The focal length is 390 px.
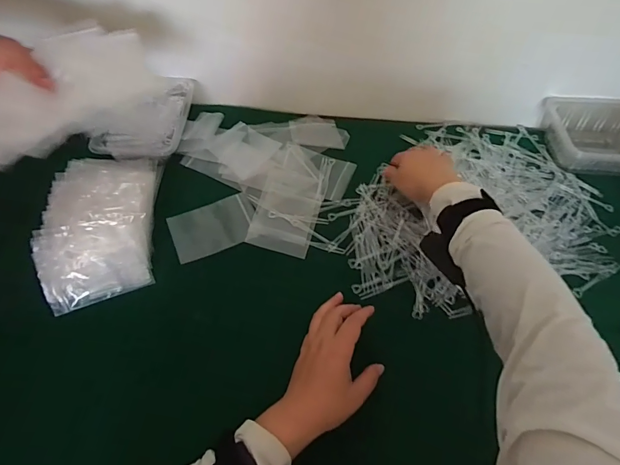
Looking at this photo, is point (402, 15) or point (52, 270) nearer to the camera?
point (52, 270)

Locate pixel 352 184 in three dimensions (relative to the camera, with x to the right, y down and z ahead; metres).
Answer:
(0.063, -0.073, 0.589)

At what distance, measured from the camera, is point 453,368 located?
469 millimetres

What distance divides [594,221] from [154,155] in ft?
2.107

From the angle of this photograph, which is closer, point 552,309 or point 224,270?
point 552,309

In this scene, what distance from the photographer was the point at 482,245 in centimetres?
38.8

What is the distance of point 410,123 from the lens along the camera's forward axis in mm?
678

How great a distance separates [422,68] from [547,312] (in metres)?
0.499

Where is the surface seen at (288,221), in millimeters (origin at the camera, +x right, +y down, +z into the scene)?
(-31, -16, 547)

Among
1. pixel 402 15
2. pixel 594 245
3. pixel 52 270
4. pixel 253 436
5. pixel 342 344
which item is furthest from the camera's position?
pixel 402 15

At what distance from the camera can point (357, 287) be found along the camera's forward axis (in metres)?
0.500

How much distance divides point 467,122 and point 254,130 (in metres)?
0.369

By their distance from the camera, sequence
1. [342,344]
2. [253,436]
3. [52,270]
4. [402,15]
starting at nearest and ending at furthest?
[253,436] → [342,344] → [52,270] → [402,15]

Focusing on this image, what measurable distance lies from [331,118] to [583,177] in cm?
40.7

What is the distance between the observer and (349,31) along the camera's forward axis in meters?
0.632

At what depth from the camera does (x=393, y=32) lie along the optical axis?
25.59 inches

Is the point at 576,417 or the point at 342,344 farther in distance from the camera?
the point at 342,344

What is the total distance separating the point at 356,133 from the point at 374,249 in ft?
0.744

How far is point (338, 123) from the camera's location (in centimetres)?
66.1

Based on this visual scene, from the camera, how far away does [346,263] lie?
518mm

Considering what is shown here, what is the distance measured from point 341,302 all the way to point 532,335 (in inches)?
7.90

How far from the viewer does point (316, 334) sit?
16.82 inches

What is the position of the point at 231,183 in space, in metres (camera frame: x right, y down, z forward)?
(-0.120, -0.074, 0.572)
